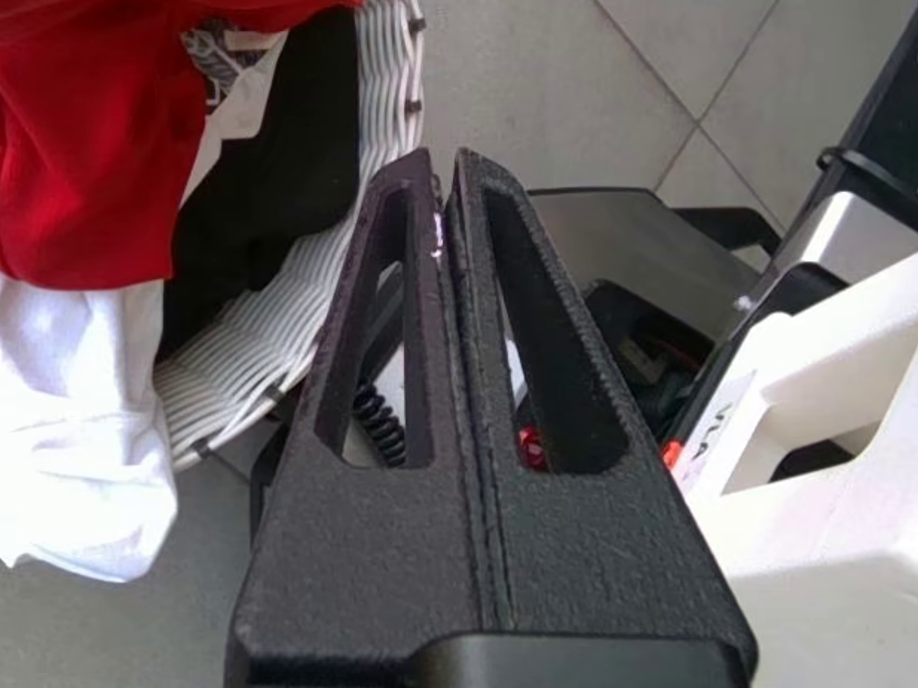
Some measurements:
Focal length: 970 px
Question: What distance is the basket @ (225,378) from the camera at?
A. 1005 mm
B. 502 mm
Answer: B. 502 mm

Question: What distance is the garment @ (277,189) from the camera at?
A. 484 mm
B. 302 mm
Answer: A. 484 mm

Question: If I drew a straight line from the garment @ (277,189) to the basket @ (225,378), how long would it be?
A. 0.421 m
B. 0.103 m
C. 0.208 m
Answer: B. 0.103 m

